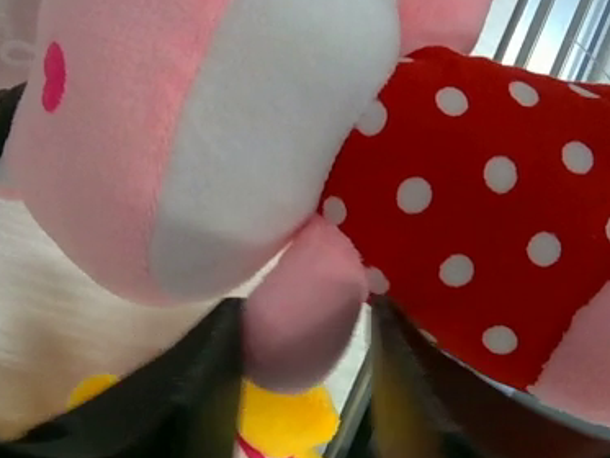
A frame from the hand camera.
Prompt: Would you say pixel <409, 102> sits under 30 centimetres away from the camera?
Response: yes

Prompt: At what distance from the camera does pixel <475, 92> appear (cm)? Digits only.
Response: 14.8

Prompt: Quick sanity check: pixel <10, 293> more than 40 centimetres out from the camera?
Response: no

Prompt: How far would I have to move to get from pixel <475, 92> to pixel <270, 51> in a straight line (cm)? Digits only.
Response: 5.0

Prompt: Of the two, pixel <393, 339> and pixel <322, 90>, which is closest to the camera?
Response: pixel <393, 339>

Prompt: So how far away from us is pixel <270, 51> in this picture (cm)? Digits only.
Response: 13.1

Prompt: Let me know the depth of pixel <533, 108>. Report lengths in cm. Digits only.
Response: 14.8

